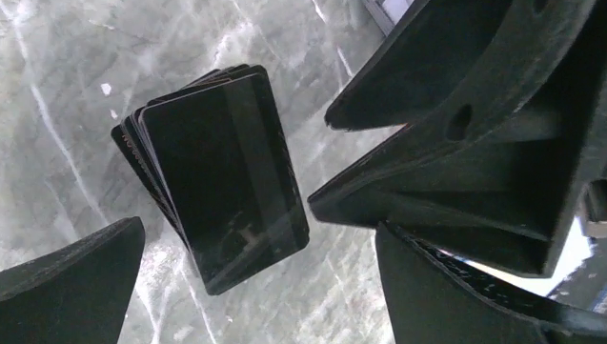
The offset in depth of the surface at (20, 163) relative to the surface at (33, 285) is 6.3 cm.
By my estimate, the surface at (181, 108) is 16.0 cm from the camera.
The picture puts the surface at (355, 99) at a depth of 17.3 cm.
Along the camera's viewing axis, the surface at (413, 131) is 11.7 cm out.
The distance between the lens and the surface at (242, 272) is 18.6 cm.
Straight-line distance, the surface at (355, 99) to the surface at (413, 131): 6.0 cm.
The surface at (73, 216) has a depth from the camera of 15.5 cm.
